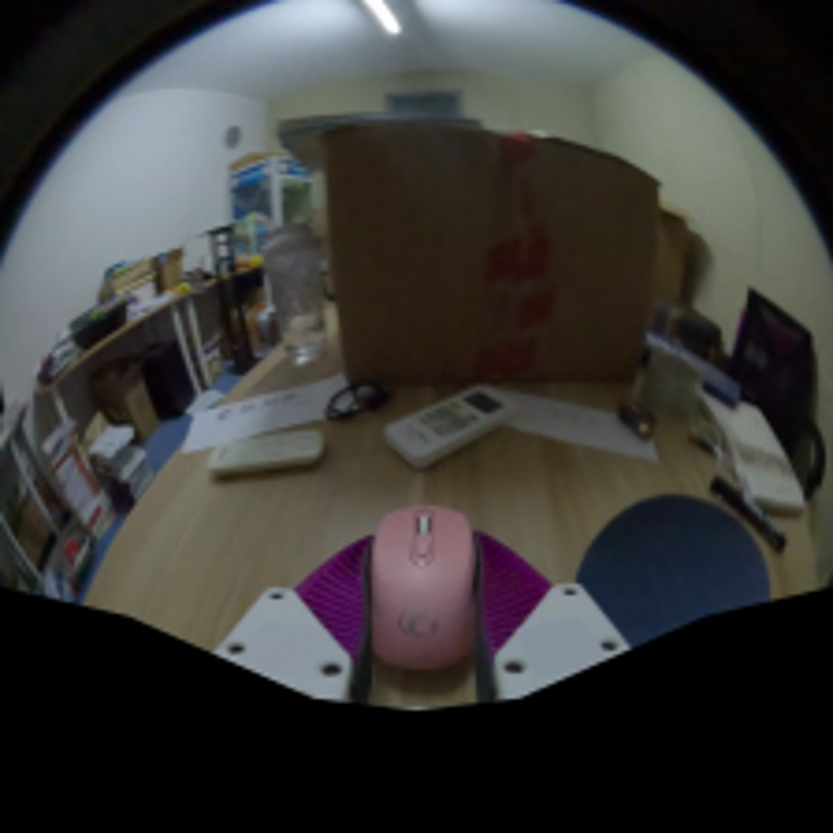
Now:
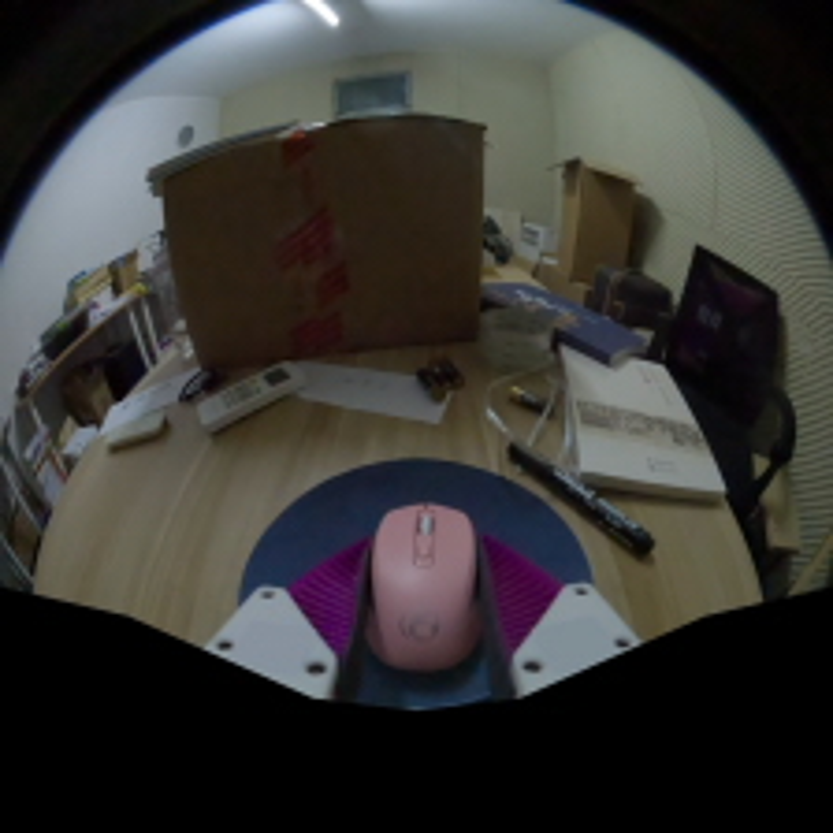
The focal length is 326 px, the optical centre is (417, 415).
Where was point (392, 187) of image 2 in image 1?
[601, 223]
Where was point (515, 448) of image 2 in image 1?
[719, 481]
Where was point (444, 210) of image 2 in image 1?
[636, 255]
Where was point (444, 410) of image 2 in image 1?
[654, 449]
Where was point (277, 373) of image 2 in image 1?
[480, 399]
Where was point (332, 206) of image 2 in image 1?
[550, 226]
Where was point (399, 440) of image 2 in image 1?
[639, 478]
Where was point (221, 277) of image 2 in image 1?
[408, 273]
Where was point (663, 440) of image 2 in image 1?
[776, 471]
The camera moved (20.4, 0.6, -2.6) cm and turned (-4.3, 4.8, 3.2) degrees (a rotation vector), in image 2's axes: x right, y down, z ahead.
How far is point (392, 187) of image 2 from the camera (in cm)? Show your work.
Same point in image 1: (601, 223)
Lens distortion: too large to triangulate
Estimated depth ≈ 30.3 cm
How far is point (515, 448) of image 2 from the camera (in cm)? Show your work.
Same point in image 1: (719, 481)
Lens distortion: too large to triangulate
Estimated depth ≈ 25.8 cm
